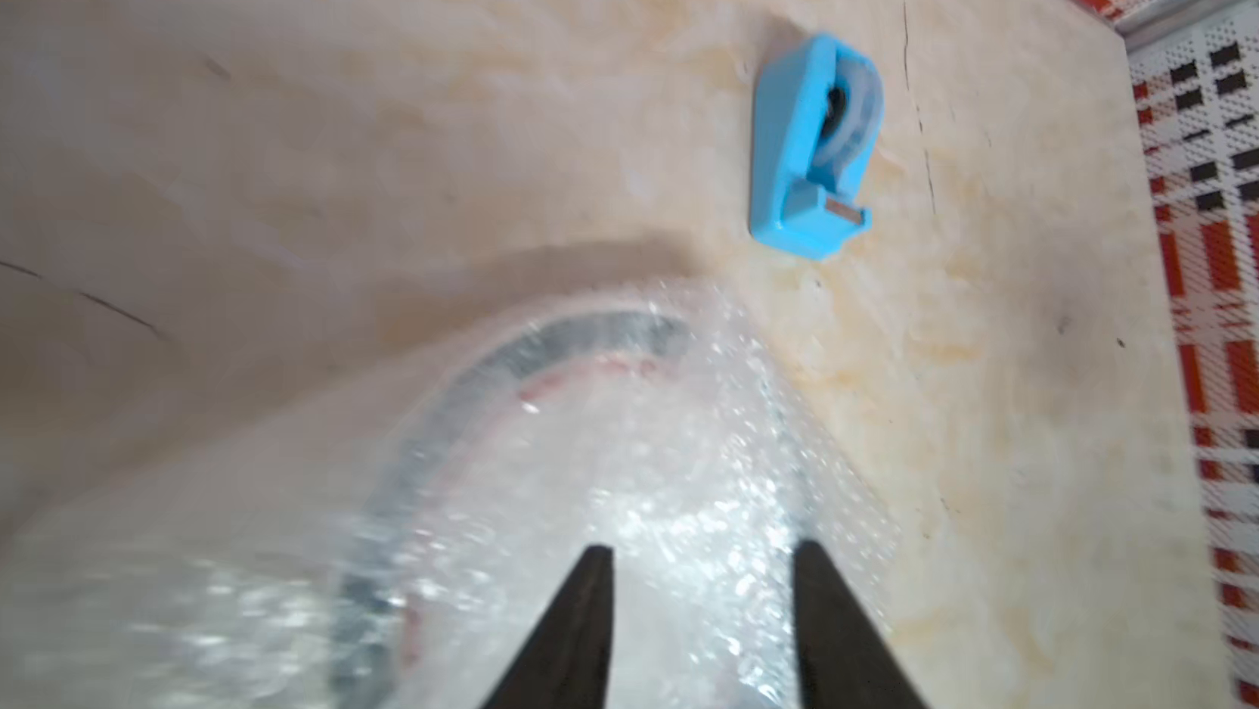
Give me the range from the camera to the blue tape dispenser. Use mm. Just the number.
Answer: 250
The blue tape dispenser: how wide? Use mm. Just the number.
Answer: 60
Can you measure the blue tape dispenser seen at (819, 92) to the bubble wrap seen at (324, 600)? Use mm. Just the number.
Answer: 266
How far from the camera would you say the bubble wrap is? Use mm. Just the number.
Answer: 153
